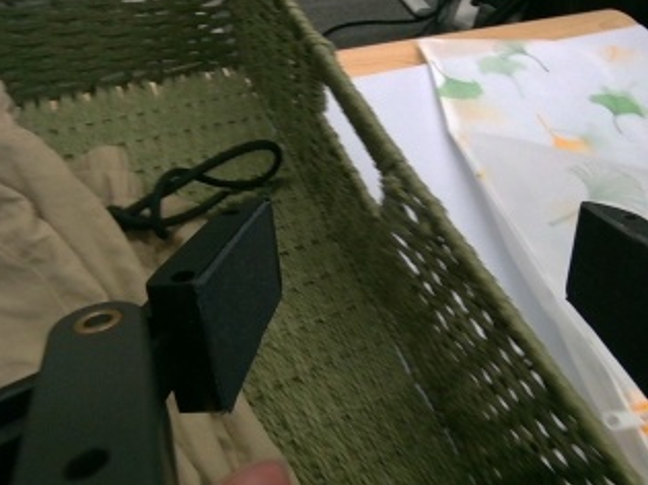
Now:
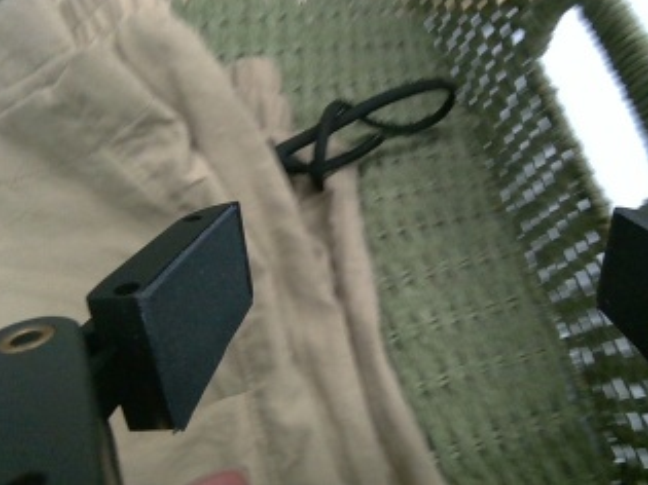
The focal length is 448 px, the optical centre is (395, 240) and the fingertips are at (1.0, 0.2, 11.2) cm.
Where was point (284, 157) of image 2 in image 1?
[131, 215]
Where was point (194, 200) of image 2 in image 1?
[42, 254]
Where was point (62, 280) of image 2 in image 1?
out of view
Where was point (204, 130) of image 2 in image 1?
[46, 203]
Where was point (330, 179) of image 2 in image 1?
[180, 229]
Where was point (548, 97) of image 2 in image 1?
[329, 140]
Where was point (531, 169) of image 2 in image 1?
[337, 196]
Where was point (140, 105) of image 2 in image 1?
out of view
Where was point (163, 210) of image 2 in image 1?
[19, 266]
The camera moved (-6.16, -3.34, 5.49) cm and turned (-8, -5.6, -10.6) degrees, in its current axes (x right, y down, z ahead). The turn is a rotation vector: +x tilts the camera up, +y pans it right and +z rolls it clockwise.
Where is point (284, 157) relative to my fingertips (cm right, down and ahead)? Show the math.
Same point in image 1: (131, 215)
Lens distortion: small
Without the rotation = (131, 215) rotated by (8, 5.6, 10.6) degrees = (196, 111)
Disparity in x = 196 - 284 = -88 px
Pixels from centre = 196 - 395 = -199 px
Depth = (focal length × move right - pixels from centre × move ahead) / disparity = (448 × (-6.16) - (-199) × 5.49) / (-88) = (-2759.68 - (-1092.51)) / (-88) = -1667.17 / (-88) = 18.9 cm
Right of the camera = (x - centre x) × depth / focal length = (284 - 395) × 18.9 / 448 = -4.7 cm
Down from the camera = (y - centre y) × depth / focal length = (157 - 240) × 18.9 / 448 = -3.5 cm
Offset = (right, down, depth) - fingertips = (-4.7, -3.5, 18.9) - (1.0, 0.2, 11.2) = (-5.7, -3.7, 7.7) cm
Would the fingertips close on that exact spot? no
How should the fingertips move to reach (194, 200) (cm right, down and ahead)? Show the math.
Same point in image 1: (42, 254)
Lens distortion: small
Without the rotation = (42, 254) rotated by (8, 5.6, 10.6) degrees = (112, 135)
Disparity in x = 112 - 194 = -82 px
Pixels from centre = 112 - 395 = -283 px
Depth = (focal length × move right - pixels from centre × move ahead) / disparity = (448 × (-6.16) - (-283) × 5.49) / (-82) = (-2759.68 - (-1553.67)) / (-82) = -1206.01 / (-82) = 14.7 cm
Right of the camera = (x - centre x) × depth / focal length = (194 - 395) × 14.7 / 448 = -6.6 cm
Down from the camera = (y - centre y) × depth / focal length = (200 - 240) × 14.7 / 448 = -1.3 cm
Offset = (right, down, depth) - fingertips = (-6.6, -1.3, 14.7) - (1.0, 0.2, 11.2) = (-7.6, -1.5, 3.5) cm
Would the fingertips close on that exact spot? no
